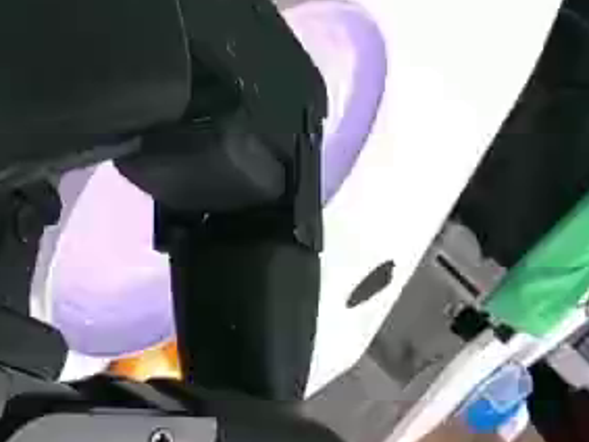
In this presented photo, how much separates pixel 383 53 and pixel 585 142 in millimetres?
512

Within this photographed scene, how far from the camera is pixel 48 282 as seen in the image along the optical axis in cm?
32.9

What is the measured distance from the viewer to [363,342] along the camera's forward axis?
2.856 ft

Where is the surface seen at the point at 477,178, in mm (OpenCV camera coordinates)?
(195, -43, 926)

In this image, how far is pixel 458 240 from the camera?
98.4 cm

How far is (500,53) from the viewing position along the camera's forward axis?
0.571m

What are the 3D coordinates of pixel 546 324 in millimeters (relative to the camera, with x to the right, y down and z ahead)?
(284, 120, 960)

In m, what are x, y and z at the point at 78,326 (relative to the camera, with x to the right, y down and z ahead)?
(-0.103, 0.050, 0.380)

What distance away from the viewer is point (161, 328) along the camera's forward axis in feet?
1.412

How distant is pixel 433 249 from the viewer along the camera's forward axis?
40.03 inches

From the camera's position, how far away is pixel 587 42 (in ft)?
2.598

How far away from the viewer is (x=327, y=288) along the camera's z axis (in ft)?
2.166

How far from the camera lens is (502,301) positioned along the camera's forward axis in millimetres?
948

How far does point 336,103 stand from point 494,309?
60.0cm
